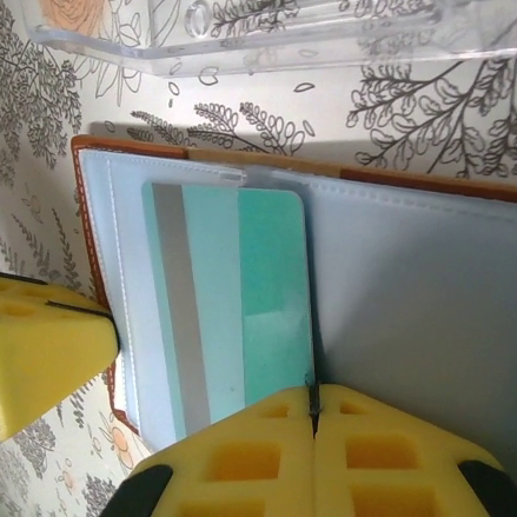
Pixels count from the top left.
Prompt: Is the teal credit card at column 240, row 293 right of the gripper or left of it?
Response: left

